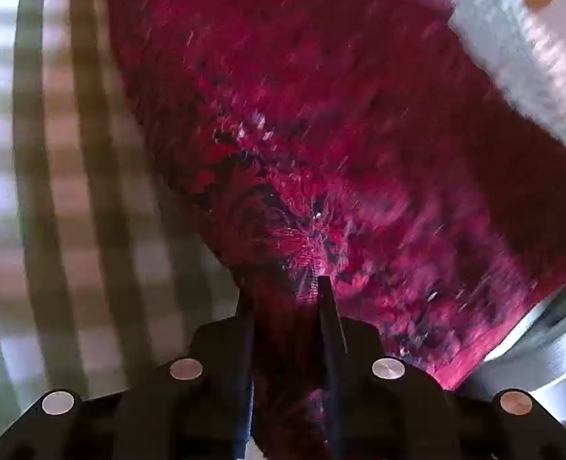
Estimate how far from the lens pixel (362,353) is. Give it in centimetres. 8.4
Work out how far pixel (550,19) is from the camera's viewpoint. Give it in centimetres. 96.5
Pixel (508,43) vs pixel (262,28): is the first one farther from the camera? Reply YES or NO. YES
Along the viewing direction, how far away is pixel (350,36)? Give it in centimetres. 25.6
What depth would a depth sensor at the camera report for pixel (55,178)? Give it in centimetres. 14.1
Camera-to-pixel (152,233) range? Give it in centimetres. 15.9
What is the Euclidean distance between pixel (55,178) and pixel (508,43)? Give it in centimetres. 78.7
